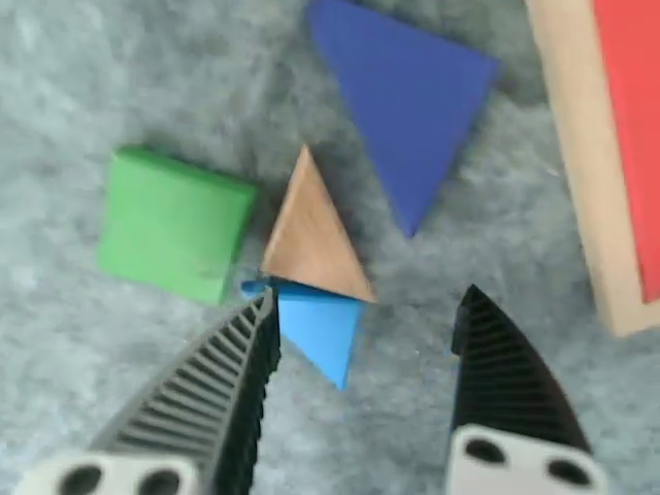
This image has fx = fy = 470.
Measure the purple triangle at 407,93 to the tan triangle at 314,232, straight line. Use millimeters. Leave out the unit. 37
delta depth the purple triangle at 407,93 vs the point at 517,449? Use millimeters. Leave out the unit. 24
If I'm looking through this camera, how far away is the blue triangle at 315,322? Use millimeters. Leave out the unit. 122
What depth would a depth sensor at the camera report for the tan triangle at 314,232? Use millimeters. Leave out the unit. 111
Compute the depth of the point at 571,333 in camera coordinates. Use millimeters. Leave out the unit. 137
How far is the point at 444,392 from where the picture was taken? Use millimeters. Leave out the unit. 148
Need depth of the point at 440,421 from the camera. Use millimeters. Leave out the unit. 154
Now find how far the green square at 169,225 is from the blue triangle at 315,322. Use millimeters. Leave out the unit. 44
